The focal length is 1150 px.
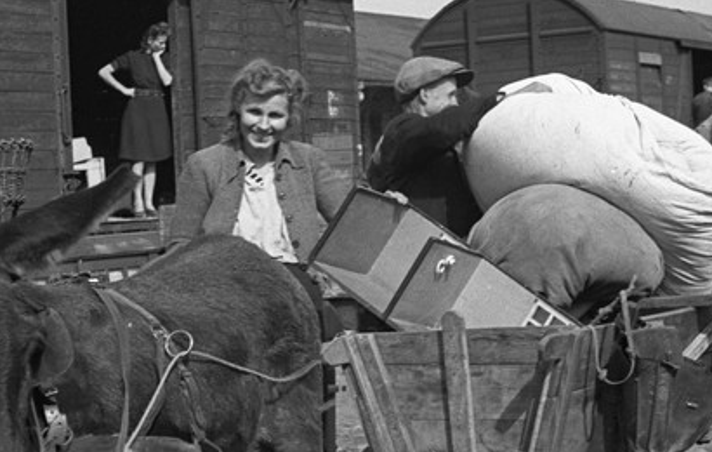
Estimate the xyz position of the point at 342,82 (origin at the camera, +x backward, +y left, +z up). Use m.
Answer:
(-15.59, 0.17, 1.94)

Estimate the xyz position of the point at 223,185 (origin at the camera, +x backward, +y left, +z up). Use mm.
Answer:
(-4613, 525, 162)

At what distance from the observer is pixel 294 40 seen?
14759 millimetres

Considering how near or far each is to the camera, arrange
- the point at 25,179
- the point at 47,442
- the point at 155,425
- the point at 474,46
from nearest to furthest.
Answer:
the point at 47,442 < the point at 155,425 < the point at 25,179 < the point at 474,46

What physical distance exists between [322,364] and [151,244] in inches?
278

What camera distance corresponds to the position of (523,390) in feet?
12.1

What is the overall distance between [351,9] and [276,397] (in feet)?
39.9

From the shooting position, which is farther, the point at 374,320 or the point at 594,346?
the point at 374,320

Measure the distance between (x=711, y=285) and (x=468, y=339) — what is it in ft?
4.83

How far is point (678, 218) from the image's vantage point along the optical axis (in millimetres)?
4393

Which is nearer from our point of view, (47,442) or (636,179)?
(47,442)

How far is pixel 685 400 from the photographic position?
152 inches

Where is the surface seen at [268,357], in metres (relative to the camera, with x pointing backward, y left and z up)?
(-4.03, 0.30, -0.46)

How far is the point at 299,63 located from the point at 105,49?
3.17m

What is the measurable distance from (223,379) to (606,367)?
1.28 metres

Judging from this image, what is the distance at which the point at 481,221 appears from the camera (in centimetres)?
441

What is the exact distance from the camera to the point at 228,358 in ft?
12.5

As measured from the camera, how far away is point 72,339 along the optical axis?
3040 millimetres

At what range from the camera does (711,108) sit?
11.9m

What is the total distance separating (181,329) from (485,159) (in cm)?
164

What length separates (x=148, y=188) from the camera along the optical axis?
12964mm

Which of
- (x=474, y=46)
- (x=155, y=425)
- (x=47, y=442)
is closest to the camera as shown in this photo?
(x=47, y=442)

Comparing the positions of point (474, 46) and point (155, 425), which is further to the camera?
point (474, 46)
